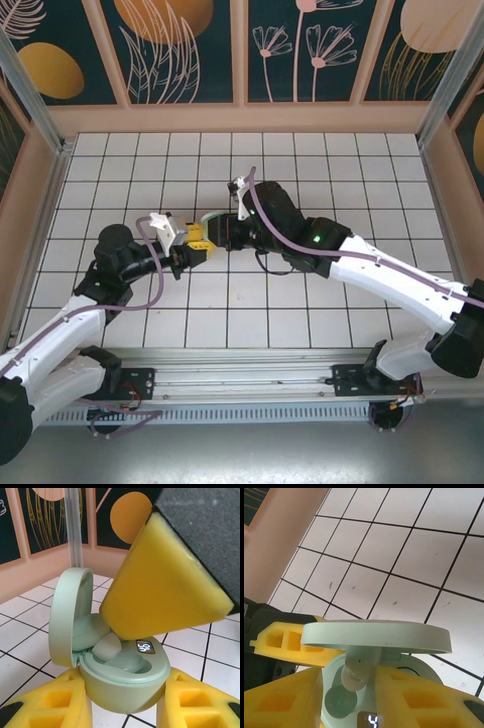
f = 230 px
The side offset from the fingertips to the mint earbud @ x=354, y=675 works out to 0.2 centimeters to the right.
